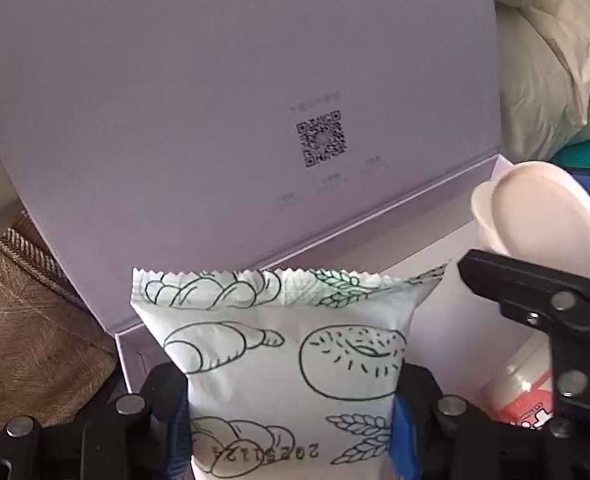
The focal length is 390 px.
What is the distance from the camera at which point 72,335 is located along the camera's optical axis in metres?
0.166

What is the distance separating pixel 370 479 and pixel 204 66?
0.130 metres

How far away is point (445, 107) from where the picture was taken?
0.534 ft

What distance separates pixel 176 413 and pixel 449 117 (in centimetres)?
16.5

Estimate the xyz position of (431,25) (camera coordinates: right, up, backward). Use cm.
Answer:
(5.9, 9.1, -13.9)

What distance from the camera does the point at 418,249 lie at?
22.0cm

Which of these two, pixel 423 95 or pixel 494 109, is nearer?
pixel 423 95

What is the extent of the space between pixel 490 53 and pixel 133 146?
169 mm

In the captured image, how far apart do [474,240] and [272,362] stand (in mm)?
187

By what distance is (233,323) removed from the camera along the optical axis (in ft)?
0.289

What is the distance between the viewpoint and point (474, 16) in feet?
0.475

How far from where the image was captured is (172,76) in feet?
0.368

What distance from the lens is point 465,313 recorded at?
198 millimetres

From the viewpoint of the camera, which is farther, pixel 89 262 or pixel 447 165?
pixel 447 165

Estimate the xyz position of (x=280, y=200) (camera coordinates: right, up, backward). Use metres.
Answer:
(-0.006, 0.016, -0.151)

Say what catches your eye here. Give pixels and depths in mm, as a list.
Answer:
- white bread packet (299, 389): 82 mm

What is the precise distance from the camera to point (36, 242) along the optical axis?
0.528 feet

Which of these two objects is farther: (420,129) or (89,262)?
(420,129)
